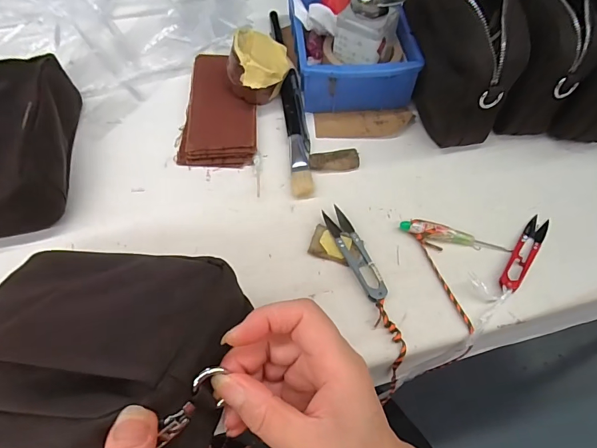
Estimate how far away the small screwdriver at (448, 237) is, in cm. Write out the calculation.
Edge pixels: (401, 221), (508, 253)
Physical size across the view: about 10.8 cm
Size in the image = sqrt((508 - 401)^2 + (253 - 221)^2) = 112 px
Focal length: about 400 px
Distance = focal length * physical size / size in the image = 400 * 10.8 / 112 = 38.6 cm
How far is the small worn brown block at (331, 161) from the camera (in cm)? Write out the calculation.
Edge pixels: (309, 164), (359, 158)
Physical size across the view: about 5.4 cm
Size in the image = sqrt((359 - 309)^2 + (164 - 158)^2) = 50 px
Distance = focal length * physical size / size in the image = 400 * 5.4 / 50 = 43.2 cm
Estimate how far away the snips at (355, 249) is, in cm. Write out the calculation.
Edge pixels: (322, 211), (377, 303)
Physical size across the view: about 10.0 cm
Size in the image = sqrt((377 - 322)^2 + (303 - 211)^2) = 107 px
Distance = focal length * physical size / size in the image = 400 * 10.0 / 107 = 37.4 cm
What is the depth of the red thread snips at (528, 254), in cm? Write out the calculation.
Edge pixels: (548, 219), (509, 294)
Physical size across the view: about 8.1 cm
Size in the image = sqrt((548 - 509)^2 + (294 - 219)^2) = 85 px
Distance = focal length * physical size / size in the image = 400 * 8.1 / 85 = 38.1 cm
